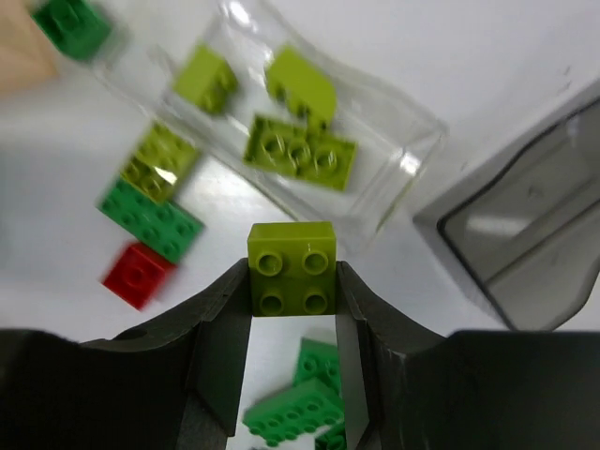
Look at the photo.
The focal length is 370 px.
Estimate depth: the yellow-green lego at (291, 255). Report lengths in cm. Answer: 13.4 cm.
